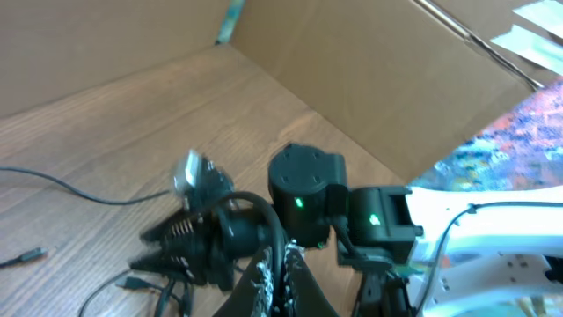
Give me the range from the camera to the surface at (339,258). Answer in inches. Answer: 11.4 inches
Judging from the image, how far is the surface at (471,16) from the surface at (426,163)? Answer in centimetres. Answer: 43.4 centimetres
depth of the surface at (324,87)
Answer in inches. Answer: 37.3 inches
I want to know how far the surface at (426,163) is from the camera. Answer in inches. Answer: 36.6 inches
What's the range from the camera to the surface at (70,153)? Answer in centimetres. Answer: 52.3 centimetres
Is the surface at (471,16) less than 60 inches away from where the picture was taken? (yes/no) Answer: yes
